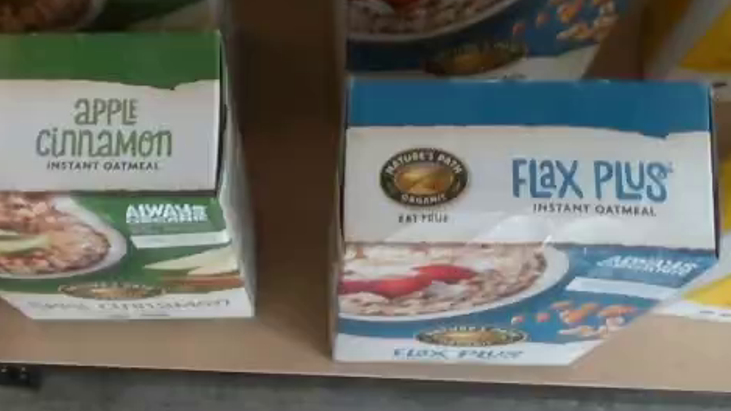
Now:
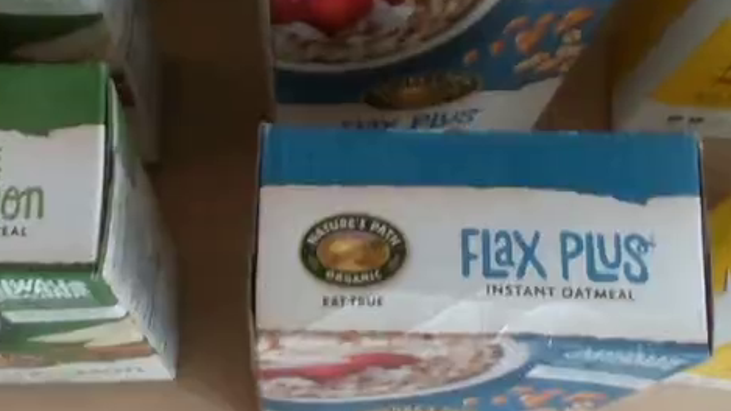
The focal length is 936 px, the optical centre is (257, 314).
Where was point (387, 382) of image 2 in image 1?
[447, 298]
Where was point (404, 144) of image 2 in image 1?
[466, 91]
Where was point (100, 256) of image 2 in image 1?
[217, 185]
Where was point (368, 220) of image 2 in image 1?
[435, 153]
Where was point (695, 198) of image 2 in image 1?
[706, 133]
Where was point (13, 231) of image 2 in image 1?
[148, 165]
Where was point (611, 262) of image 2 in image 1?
[636, 185]
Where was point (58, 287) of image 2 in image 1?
[183, 211]
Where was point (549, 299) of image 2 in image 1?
[585, 215]
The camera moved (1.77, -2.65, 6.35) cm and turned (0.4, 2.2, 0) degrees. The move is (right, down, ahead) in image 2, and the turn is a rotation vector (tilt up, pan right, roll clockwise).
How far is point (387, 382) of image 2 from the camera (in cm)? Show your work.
Match in image 1: (447, 298)
Lens distortion: small
Without the rotation = (447, 298) rotated by (-0.4, -2.2, 0) degrees = (410, 305)
Parallax in y = 305 − 382 = -77 px
Pixels from centre = 305 − 314 = -9 px
Depth = (focal length × move down − pixels from centre × move ahead) ÷ parallax = (936 × (-2.65) − (-9) × 6.35) ÷ (-77) = (-2480.4 − (-57.15)) ÷ (-77) = -2423.25 ÷ (-77) = 31.5 cm
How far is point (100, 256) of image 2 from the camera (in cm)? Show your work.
Match in image 1: (217, 185)
Lens distortion: small
Without the rotation = (217, 185) rotated by (-0.4, -2.2, 0) degrees = (181, 191)
Parallax in x = 181 − 100 = 81 px
Pixels from centre = 181 − 257 = -76 px
Depth = (focal length × move right − pixels from centre × move ahead) ÷ parallax = (936 × 1.77 − (-76) × 6.35) ÷ 81 = (1656.72 − (-482.6)) ÷ 81 = 2139.32 ÷ 81 = 26.4 cm
